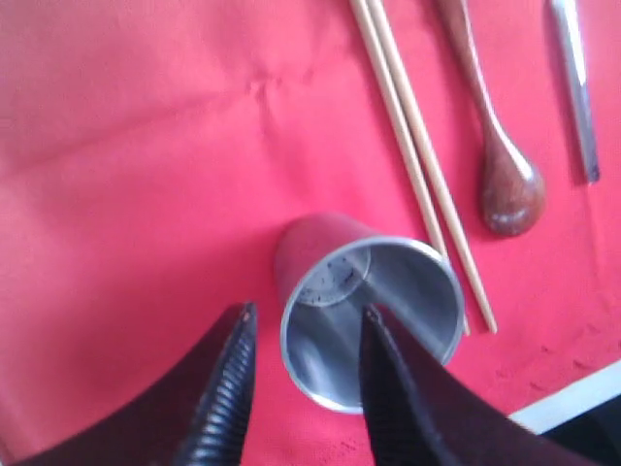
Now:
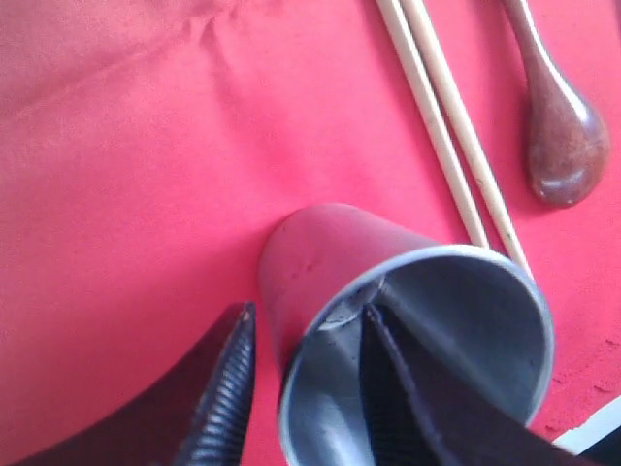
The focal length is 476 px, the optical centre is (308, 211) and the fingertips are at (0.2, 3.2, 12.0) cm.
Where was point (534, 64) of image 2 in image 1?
[488, 131]
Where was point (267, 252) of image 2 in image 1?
[282, 242]
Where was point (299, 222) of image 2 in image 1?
[307, 221]
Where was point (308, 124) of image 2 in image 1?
[321, 157]
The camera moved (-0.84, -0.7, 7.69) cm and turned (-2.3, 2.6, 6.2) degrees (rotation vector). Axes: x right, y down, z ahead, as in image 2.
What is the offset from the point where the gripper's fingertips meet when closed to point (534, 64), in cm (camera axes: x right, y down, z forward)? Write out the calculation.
In image 1: (488, 131)
Lens distortion: small
With the camera's turn undone = (488, 131) rotated by (2.3, -2.6, -6.2) degrees = (455, 95)
Parallax in x = 455 - 534 = -79 px
Pixels from centre = 455 - 308 = 147 px
Depth = (focal length × move right - pixels from centre × move ahead) / parallax = (476 × (-0.84) - 147 × 7.69) / (-79) = (-399.84 - 1130.43) / (-79) = -1530.27 / (-79) = 19.4 cm
Right of the camera = (x - centre x) × depth / focal length = (534 - 308) × 19.4 / 476 = 9.2 cm
Down from the camera = (y - centre y) × depth / focal length = (64 - 211) × 19.4 / 476 = -6.0 cm
From the fingertips = (right, down, depth) - fingertips = (9.2, -6.0, 19.4) - (0.2, 3.2, 12.0) = (9.0, -9.2, 7.4) cm
Between the fingers? no
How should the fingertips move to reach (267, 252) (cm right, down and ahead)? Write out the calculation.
In image 1: (282, 242)
Lens distortion: small
With the camera's turn undone = (282, 242) rotated by (2.3, -2.6, -6.2) degrees = (263, 227)
Parallax in y = 227 - 252 = -25 px
Pixels from centre = 227 - 211 = 16 px
Depth = (focal length × move down - pixels from centre × move ahead) / parallax = (476 × (-0.7) - 16 × 7.69) / (-25) = (-333.2 - 123.04) / (-25) = -456.24 / (-25) = 18.2 cm
Right of the camera = (x - centre x) × depth / focal length = (267 - 308) × 18.2 / 476 = -1.6 cm
Down from the camera = (y - centre y) × depth / focal length = (252 - 211) × 18.2 / 476 = 1.6 cm
From the fingertips = (right, down, depth) - fingertips = (-1.6, 1.6, 18.2) - (0.2, 3.2, 12.0) = (-1.8, -1.6, 6.2) cm
Between the fingers? no
